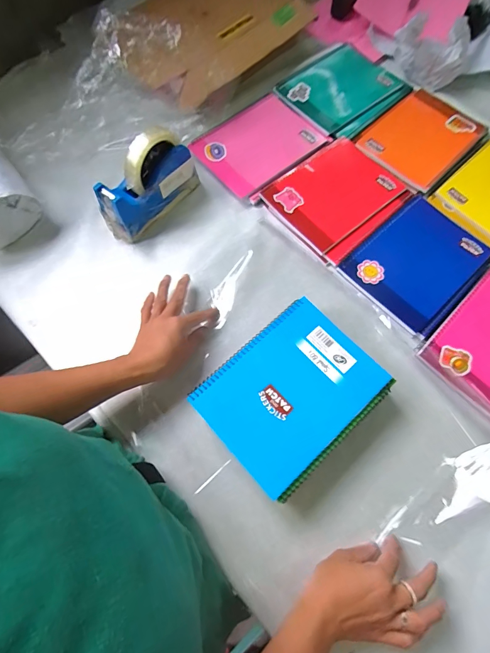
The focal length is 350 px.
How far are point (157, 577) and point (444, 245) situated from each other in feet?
1.83

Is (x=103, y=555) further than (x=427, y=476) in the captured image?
No

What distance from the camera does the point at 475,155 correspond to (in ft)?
1.98

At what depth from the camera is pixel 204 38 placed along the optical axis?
1.770ft

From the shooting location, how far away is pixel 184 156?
53.6cm

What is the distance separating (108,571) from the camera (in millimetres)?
207

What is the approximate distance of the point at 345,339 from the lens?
44.3 cm

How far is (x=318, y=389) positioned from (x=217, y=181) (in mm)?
388

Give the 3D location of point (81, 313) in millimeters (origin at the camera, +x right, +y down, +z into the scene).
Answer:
(-248, -20, 534)

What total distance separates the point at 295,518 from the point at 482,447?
0.24m

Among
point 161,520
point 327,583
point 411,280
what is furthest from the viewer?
point 411,280

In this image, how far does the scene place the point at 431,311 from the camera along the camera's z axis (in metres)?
0.51

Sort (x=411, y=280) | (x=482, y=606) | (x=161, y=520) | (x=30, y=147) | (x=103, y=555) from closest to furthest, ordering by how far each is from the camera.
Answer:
(x=103, y=555), (x=161, y=520), (x=482, y=606), (x=411, y=280), (x=30, y=147)

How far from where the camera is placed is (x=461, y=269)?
52.9 centimetres

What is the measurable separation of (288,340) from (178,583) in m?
0.27

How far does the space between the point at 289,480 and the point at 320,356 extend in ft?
0.48

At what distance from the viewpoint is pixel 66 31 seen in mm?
696

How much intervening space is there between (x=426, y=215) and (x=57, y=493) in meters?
0.59

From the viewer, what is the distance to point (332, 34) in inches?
30.14

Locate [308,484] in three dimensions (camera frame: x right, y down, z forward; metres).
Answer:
(0.080, 0.198, 0.442)

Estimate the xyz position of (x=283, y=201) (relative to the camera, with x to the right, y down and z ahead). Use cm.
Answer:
(6.1, -20.2, 57.0)

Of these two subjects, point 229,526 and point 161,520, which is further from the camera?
point 229,526

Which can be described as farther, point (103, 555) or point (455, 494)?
point (455, 494)
